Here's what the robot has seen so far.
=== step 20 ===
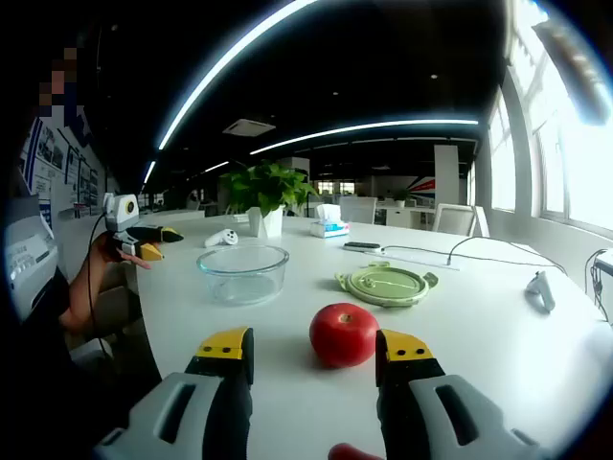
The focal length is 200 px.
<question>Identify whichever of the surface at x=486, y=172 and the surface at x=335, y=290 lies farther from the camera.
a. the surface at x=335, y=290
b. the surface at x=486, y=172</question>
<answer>b. the surface at x=486, y=172</answer>
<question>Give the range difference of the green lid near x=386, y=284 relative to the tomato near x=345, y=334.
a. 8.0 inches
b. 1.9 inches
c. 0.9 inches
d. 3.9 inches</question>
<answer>a. 8.0 inches</answer>
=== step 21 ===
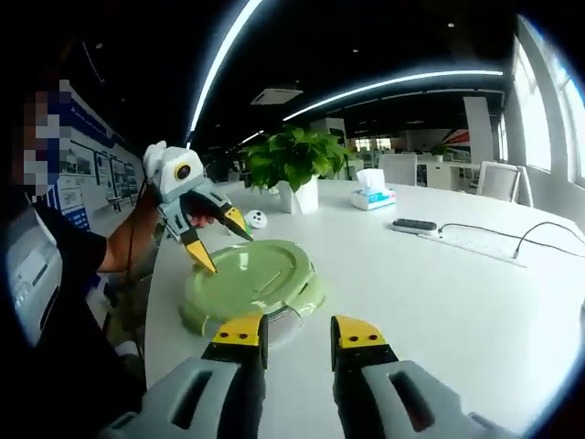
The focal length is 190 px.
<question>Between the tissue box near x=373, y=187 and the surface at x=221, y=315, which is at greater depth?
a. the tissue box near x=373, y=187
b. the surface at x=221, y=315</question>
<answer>a. the tissue box near x=373, y=187</answer>
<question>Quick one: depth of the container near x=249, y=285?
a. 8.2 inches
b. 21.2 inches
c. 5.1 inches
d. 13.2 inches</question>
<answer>a. 8.2 inches</answer>
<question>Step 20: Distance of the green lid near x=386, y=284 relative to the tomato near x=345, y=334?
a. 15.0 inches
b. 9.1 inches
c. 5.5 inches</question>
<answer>b. 9.1 inches</answer>
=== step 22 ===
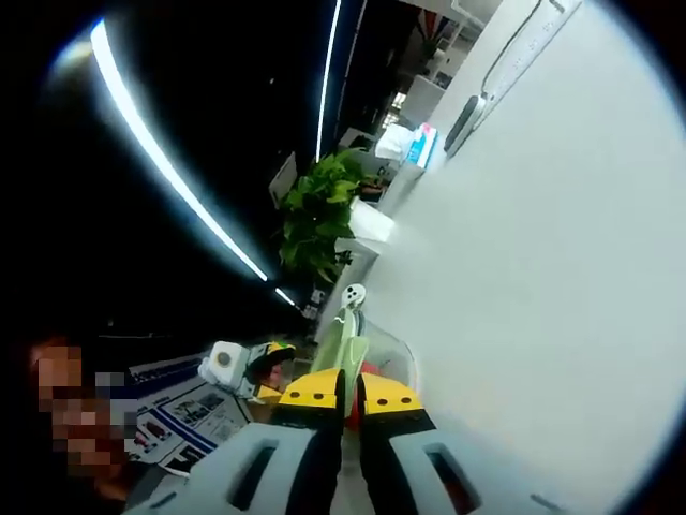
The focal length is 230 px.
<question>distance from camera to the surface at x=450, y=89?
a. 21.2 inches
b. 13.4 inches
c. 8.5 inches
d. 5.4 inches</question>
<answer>a. 21.2 inches</answer>
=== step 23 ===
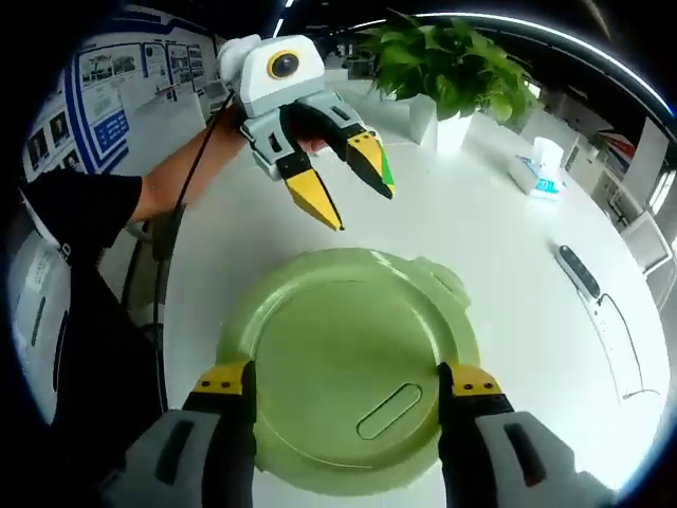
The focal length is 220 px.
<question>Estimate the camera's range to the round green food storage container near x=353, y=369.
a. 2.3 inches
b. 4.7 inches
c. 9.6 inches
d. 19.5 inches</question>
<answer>b. 4.7 inches</answer>
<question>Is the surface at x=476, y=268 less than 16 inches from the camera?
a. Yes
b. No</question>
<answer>a. Yes</answer>
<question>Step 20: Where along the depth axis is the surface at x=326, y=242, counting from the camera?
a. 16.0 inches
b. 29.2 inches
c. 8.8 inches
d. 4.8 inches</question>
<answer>b. 29.2 inches</answer>
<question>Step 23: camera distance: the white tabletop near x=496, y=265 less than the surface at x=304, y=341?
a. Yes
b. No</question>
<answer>b. No</answer>
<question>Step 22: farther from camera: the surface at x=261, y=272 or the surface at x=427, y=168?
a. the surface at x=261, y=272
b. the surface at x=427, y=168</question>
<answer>a. the surface at x=261, y=272</answer>
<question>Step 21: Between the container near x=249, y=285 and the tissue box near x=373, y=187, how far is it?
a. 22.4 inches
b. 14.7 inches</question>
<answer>a. 22.4 inches</answer>
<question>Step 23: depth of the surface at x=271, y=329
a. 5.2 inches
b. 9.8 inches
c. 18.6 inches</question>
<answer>a. 5.2 inches</answer>
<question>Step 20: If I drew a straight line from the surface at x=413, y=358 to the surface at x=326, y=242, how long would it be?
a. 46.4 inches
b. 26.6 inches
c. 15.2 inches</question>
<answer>b. 26.6 inches</answer>
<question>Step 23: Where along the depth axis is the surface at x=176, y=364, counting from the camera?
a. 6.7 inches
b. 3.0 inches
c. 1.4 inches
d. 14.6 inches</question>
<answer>a. 6.7 inches</answer>
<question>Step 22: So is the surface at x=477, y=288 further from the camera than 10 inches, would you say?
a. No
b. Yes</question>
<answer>a. No</answer>
